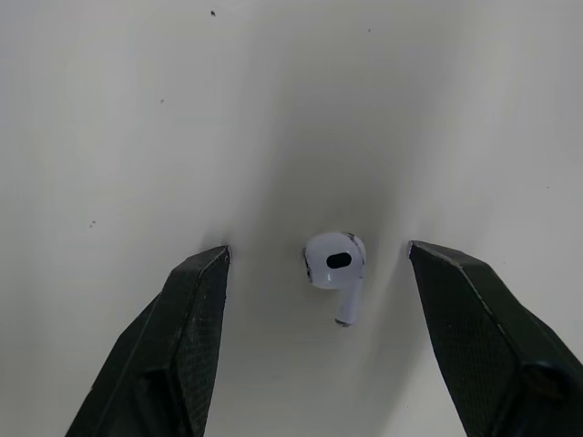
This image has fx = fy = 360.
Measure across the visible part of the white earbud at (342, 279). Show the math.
True span ≈ 1.6 cm
Endpoints: (309, 279), (362, 279)
Span in the image = 362 − 309 = 53 px
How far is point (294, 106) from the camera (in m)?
0.091
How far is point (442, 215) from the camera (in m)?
0.106
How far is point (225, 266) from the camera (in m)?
0.098
